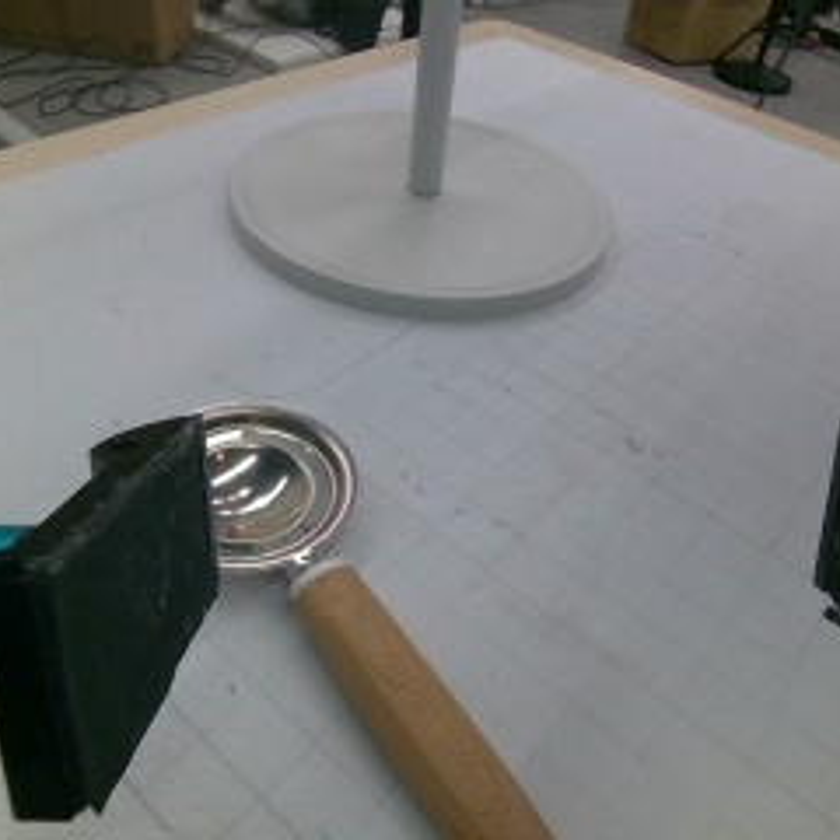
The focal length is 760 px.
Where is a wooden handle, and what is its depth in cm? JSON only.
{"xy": [432, 743], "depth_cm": 19.3}
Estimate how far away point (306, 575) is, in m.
0.224
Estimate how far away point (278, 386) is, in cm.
30.7
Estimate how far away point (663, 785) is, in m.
0.209
